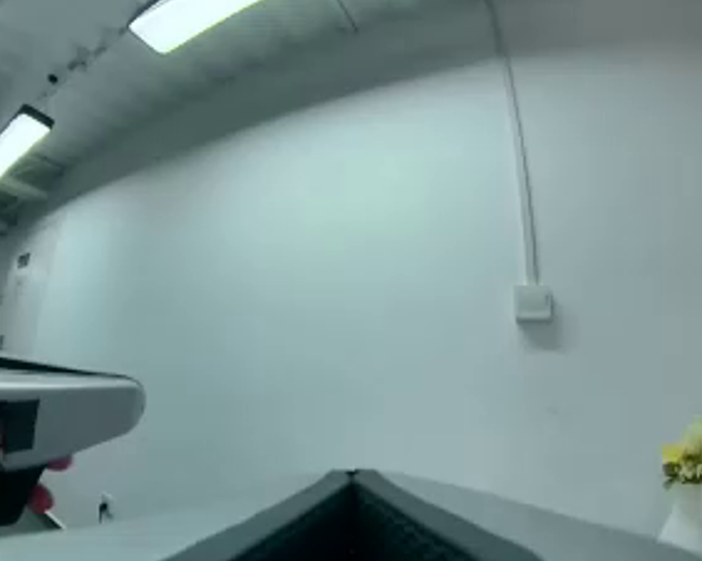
Q: Compute the depth of pixel <45, 219> in camera coordinates. (Unit: centimeters) Leave out the unit.
A: 254.9
Q: Compute the depth difference, pixel <229, 294> minus pixel <673, 232>. (Unit: centimeters) Leave out the unit.
A: 59.2
Q: distance camera pixel <566, 31>
(Unit: centimeters) Leave out the unit.
A: 102.4
Q: What's the camera depth reading for pixel <427, 93> in centimeters? Leave out the unit.
A: 119.9
Q: camera to pixel <601, 45> distance pls
(Unit: centimeters) Leave out the unit.
A: 95.8
Q: Measure how far pixel <229, 294> and pixel <566, 31> are from each other. (Unit: centimeters) Leave out the unit.
A: 152.4
